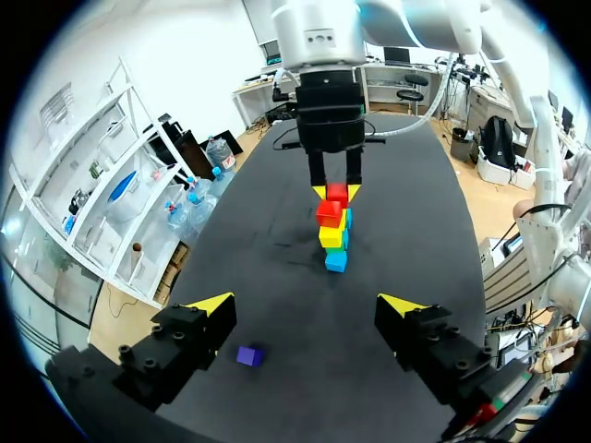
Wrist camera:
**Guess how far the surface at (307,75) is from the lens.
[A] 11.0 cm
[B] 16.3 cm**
[B]

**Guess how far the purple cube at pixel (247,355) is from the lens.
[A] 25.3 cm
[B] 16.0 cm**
[A]

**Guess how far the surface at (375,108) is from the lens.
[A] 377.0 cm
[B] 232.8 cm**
[B]

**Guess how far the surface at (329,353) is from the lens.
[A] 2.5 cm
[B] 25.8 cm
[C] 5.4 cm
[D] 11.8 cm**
[B]

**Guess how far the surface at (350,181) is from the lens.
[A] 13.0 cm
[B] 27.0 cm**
[B]

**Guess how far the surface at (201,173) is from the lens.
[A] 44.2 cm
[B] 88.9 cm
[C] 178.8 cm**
[C]

